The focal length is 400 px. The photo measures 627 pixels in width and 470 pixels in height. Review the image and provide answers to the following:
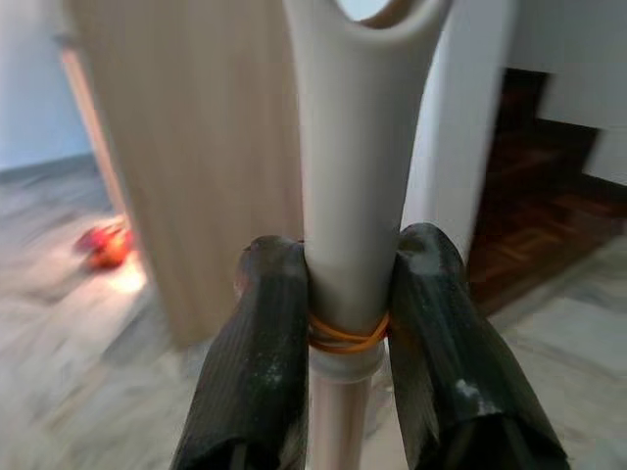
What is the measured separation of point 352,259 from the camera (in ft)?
0.259

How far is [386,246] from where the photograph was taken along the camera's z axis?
8.1cm

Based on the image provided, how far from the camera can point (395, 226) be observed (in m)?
0.082

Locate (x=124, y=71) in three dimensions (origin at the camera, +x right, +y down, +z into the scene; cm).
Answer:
(-39.0, -33.0, 80.7)

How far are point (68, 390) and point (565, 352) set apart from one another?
1283 mm

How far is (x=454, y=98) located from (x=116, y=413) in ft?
3.284

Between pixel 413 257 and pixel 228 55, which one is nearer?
pixel 413 257

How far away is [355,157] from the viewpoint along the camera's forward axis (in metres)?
0.067

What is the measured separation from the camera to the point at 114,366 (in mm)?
1075

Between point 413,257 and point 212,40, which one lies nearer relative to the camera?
point 413,257

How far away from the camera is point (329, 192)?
2.89 inches

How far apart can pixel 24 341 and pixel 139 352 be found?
37.1 centimetres

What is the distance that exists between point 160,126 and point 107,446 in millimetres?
710

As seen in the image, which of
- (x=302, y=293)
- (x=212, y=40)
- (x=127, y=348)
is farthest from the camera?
(x=127, y=348)

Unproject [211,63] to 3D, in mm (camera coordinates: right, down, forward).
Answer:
(-227, -368, 853)

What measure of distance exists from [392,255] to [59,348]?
1.342 metres

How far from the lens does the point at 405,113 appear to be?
0.066 meters

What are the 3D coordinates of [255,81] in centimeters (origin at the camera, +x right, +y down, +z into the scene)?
(-14.0, -34.7, 90.4)

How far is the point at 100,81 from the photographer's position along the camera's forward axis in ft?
2.620

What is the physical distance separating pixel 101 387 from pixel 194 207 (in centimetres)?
52.7

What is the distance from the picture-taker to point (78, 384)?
3.368ft

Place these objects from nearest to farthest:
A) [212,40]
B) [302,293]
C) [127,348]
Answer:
1. [302,293]
2. [212,40]
3. [127,348]

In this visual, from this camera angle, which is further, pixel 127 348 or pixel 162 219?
pixel 127 348
